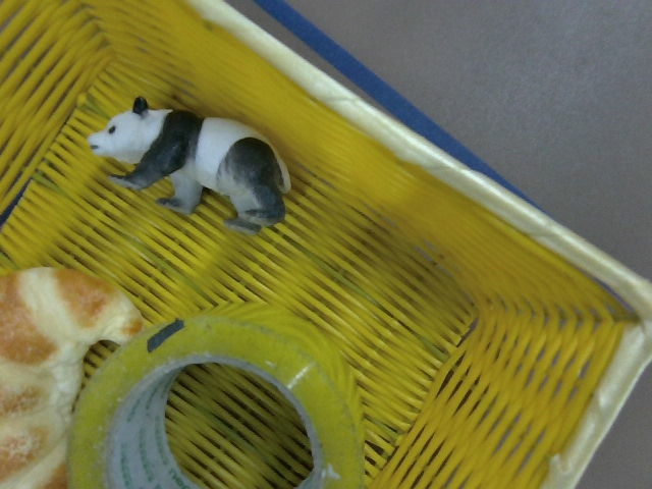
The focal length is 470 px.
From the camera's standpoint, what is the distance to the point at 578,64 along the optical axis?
0.228m

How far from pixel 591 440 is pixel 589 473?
0.094 metres

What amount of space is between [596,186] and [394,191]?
11.2 centimetres

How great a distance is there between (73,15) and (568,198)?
239mm

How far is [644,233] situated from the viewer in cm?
22.6

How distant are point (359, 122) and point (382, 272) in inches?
3.18

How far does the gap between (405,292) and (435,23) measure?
0.434 feet

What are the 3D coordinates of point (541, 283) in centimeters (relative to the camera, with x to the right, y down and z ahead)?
(8.0, 1.5, 17.5)

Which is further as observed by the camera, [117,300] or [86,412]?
[117,300]

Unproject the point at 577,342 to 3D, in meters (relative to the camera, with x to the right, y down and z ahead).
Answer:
(0.091, 0.036, 0.171)

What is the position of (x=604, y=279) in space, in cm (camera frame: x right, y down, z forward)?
(9.3, 1.2, 15.7)

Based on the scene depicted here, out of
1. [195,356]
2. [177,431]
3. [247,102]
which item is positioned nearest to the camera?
[195,356]

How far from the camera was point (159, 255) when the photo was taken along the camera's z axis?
0.737 ft

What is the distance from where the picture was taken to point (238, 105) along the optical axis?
0.206 m

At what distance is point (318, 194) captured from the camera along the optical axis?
0.220m

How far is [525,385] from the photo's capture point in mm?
180

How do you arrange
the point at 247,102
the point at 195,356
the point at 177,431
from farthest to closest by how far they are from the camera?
the point at 177,431
the point at 247,102
the point at 195,356

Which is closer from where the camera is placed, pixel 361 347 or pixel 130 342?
pixel 130 342

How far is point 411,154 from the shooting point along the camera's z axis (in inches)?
6.30

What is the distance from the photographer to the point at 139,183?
19.1 centimetres

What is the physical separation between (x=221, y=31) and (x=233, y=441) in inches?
7.06

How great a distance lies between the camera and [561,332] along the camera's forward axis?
0.177m

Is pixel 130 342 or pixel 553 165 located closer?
pixel 130 342
